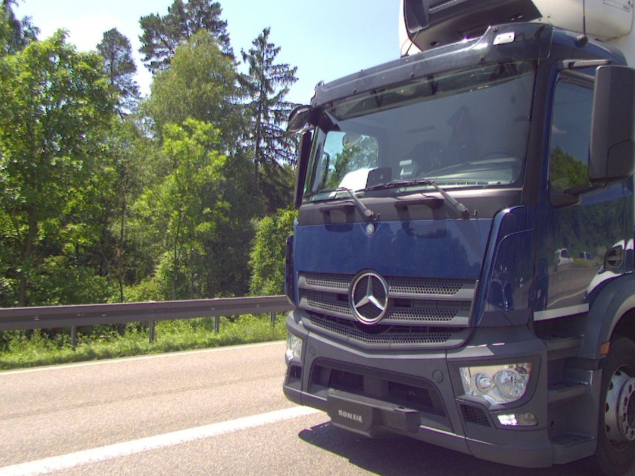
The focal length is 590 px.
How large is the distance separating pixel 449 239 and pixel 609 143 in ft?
3.43

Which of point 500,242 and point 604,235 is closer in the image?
point 500,242

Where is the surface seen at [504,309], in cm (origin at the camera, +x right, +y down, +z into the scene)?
(111, 41, 356)

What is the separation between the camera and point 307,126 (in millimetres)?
4998

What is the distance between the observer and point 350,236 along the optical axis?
4458 mm

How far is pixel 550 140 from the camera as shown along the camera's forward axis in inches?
170

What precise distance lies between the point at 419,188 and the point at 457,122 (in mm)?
1625

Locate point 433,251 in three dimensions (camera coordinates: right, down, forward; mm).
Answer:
(753, 88, 3911)

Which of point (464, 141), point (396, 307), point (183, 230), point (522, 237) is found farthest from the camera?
point (183, 230)

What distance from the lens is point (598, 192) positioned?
13.4ft

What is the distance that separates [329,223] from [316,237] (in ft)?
0.57

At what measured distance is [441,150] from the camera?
563 centimetres

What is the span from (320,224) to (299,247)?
397mm

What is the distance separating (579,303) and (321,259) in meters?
1.86

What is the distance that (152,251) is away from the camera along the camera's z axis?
3186 cm

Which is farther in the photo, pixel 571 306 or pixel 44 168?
pixel 44 168

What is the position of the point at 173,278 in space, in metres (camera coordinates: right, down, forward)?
(-5.70, 1.56, 23.08)

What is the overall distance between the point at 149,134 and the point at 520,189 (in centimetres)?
3239

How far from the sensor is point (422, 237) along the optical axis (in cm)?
397

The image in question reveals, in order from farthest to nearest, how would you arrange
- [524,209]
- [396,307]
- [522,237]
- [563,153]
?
[563,153], [396,307], [524,209], [522,237]

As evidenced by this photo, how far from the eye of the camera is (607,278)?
4114 millimetres

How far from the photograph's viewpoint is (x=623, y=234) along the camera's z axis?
4.28m

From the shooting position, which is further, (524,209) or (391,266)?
(391,266)
